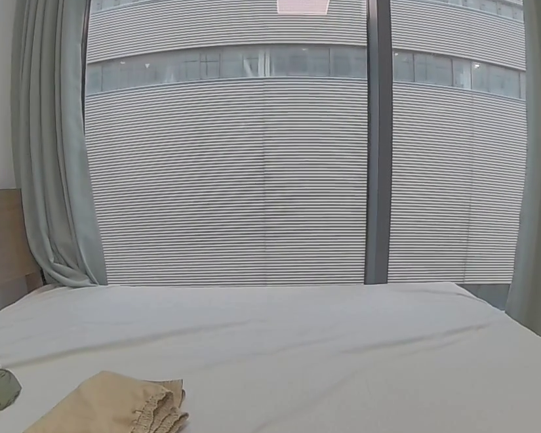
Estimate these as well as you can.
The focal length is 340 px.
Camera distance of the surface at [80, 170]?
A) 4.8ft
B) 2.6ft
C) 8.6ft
A

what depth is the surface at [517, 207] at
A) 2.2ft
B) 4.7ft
B

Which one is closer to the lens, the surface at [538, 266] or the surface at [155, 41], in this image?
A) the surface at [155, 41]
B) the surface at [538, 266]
B

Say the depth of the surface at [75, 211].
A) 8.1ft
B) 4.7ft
B

